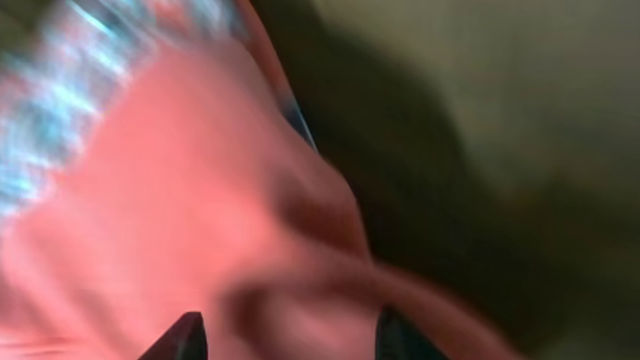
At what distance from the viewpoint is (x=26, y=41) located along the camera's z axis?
21.6 cm

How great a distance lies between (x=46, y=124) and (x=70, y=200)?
3.9cm

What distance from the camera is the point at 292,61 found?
0.16m

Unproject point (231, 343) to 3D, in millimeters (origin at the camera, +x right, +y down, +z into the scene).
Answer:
(-29, 54, 150)

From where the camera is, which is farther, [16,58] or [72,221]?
[16,58]

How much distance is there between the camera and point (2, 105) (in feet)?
0.69

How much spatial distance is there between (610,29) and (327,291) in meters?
0.11

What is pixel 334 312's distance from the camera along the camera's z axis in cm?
14.2

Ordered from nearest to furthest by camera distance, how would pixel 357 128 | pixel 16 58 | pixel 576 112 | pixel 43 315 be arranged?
pixel 576 112 → pixel 357 128 → pixel 43 315 → pixel 16 58

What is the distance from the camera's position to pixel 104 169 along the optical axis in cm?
18.1

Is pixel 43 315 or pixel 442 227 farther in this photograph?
pixel 43 315

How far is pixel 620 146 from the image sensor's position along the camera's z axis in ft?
0.41

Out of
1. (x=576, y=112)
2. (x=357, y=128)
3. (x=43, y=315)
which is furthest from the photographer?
(x=43, y=315)

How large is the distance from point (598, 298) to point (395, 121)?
72 mm

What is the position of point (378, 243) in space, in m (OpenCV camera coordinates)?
(0.018, 0.019, 0.143)

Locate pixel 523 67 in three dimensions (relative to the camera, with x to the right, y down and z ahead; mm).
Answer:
(58, -32, 136)

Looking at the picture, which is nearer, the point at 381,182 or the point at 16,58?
the point at 381,182

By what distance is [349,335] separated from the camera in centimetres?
14.1

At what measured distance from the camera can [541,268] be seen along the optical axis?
0.417 feet

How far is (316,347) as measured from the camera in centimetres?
14.3

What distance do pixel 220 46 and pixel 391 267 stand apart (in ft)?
0.33

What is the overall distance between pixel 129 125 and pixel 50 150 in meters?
0.05

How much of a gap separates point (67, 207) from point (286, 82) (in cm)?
10.8
